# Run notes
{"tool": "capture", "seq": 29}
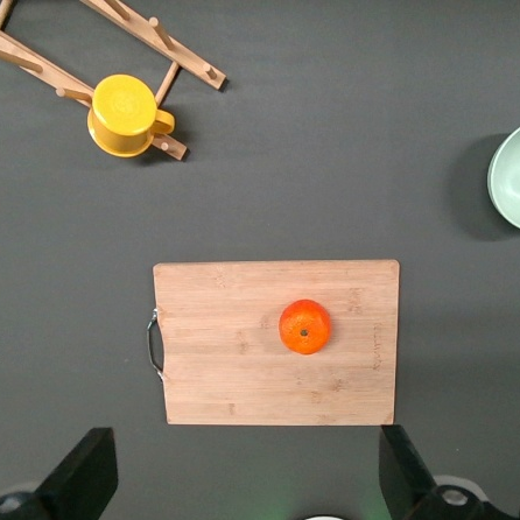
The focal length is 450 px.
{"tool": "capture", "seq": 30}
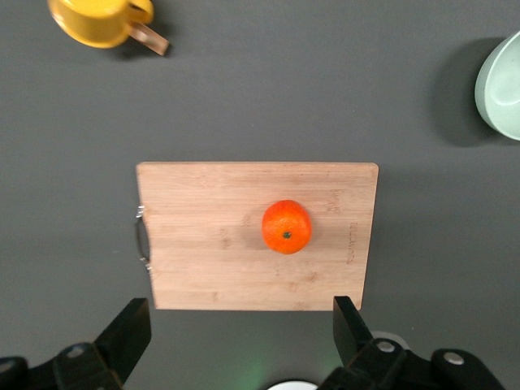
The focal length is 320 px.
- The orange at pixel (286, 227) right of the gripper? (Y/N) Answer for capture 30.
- Y
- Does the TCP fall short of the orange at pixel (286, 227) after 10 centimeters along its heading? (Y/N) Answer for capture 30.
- Y
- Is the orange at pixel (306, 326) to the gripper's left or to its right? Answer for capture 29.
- I'm going with right.
